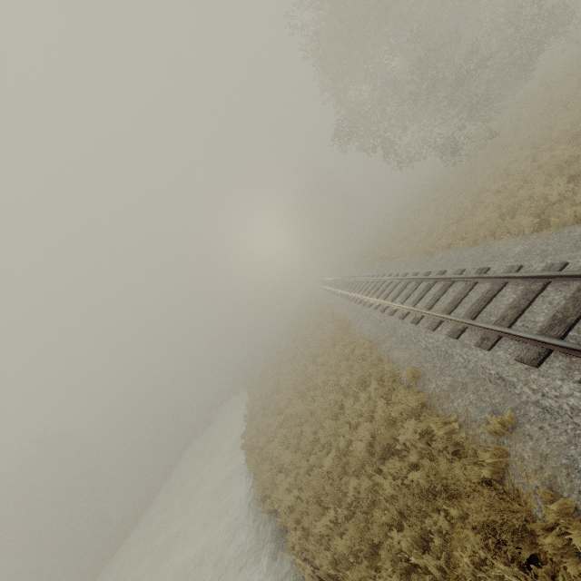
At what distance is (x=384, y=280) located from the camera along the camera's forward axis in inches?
682

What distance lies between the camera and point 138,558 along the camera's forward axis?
23.5 meters

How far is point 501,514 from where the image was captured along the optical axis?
4129 mm

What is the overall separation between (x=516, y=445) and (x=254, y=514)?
10.7m

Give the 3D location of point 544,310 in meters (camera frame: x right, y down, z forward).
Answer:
(5.08, 0.39, 5.81)

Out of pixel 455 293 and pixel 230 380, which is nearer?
pixel 455 293

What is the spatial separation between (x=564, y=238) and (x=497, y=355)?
12.3ft

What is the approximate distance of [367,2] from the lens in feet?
62.6

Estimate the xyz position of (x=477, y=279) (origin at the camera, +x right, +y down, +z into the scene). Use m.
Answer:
(5.54, -0.34, 8.58)

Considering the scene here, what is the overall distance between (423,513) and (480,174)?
19687 mm

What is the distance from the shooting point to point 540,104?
18.1 metres

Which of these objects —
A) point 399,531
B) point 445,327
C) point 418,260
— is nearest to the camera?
point 399,531

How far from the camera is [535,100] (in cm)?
1886

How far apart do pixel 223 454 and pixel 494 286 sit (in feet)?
79.3

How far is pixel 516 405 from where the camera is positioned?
502 cm

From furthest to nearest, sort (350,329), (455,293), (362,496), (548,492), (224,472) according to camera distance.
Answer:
(224,472) → (350,329) → (455,293) → (362,496) → (548,492)

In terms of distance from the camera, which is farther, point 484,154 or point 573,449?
point 484,154

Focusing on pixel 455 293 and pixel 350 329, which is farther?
pixel 350 329

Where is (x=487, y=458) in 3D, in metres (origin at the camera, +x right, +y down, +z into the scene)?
(3.12, 2.66, 4.59)
